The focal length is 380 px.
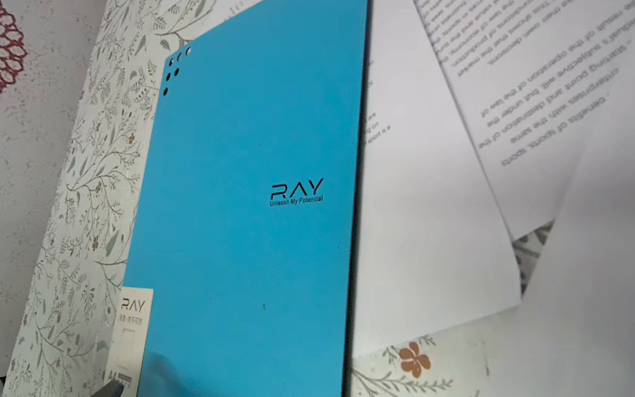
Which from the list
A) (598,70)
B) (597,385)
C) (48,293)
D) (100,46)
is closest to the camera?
(597,385)

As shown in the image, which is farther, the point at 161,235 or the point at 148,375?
the point at 161,235

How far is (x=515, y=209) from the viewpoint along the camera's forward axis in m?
0.156

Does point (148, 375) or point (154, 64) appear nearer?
point (148, 375)

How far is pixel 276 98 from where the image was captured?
0.268 metres

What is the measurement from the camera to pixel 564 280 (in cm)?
13.9

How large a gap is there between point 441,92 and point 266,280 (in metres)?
0.141

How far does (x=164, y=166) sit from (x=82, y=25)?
56.2 cm

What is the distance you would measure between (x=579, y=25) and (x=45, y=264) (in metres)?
0.687

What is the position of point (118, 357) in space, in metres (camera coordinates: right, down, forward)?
(-0.165, 0.123, 0.308)

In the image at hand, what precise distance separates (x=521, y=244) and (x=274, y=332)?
0.457 ft

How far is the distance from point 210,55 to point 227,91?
0.049m

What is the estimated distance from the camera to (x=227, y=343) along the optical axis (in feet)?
0.791

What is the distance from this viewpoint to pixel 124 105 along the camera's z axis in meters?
0.499

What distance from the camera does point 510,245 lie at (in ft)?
0.505

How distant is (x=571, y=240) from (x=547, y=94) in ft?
0.190

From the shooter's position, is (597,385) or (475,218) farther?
(475,218)

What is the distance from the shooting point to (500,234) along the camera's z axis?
0.516 feet

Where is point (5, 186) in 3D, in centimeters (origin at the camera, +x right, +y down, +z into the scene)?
(-52.3, -1.8, 63.8)

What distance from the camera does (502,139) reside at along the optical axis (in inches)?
6.56

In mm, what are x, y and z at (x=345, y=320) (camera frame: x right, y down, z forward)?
(15, 59, 194)

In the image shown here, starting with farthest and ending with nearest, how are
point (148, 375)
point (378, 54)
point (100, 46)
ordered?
1. point (100, 46)
2. point (148, 375)
3. point (378, 54)

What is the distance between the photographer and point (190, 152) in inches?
12.40
